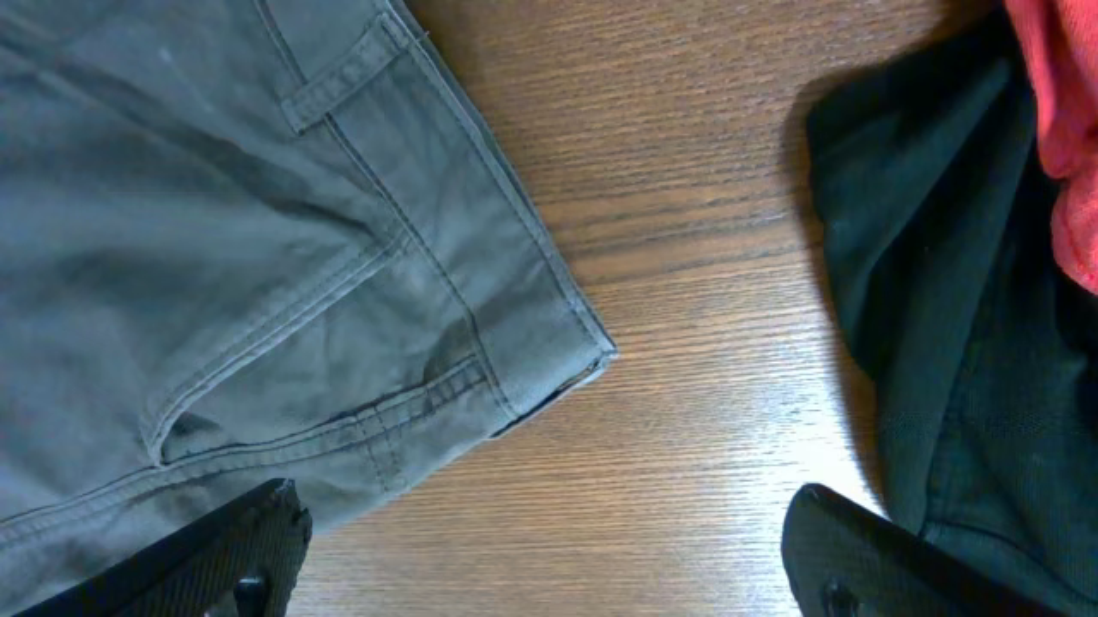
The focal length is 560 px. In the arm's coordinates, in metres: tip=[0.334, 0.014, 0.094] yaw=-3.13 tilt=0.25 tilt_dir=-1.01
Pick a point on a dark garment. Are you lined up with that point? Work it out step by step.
Dark garment: pixel (966, 317)
Where the gripper would land: (577, 374)
Gap right in the image ~ 0.108 m
Gap up in the image ~ 0.019 m
Image right, in the arm's axes = (cos(yaw), sin(yaw)) = (cos(-3.13), sin(-3.13)) = (-1.000, -0.012)
Image up, in the arm's axes = (-sin(yaw), cos(yaw)) = (0.012, -1.000)
Move = gap right * image right + gap up * image up = 0.108 * (-1.000, -0.012) + 0.019 * (0.012, -1.000) = (-0.108, -0.020) m
Target = tip + move = (0.334, 0.014) + (-0.108, -0.020) = (0.226, -0.006) m
Length of the move = sqrt((-0.108)**2 + (-0.020)**2) = 0.110 m
Lined up (within 0.02 m)? 0.110 >= 0.02, so no
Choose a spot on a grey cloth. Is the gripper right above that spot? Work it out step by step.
Grey cloth: pixel (295, 311)
Where the gripper would land: (577, 374)
Gap right in the image ~ -0.096 m
Gap up in the image ~ 0.013 m
Image right, in the arm's axes = (cos(yaw), sin(yaw)) = (cos(-3.13), sin(-3.13)) = (-1.000, -0.012)
Image up, in the arm's axes = (-sin(yaw), cos(yaw)) = (0.012, -1.000)
Move = gap right * image right + gap up * image up = -0.096 * (-1.000, -0.012) + 0.013 * (0.012, -1.000) = (0.096, -0.012) m
Target = tip + move = (0.334, 0.014) + (0.096, -0.012) = (0.430, 0.002) m
Length of the move = sqrt(0.096**2 + (-0.012)**2) = 0.097 m
Lined up (within 0.02 m)? 0.097 >= 0.02, so no
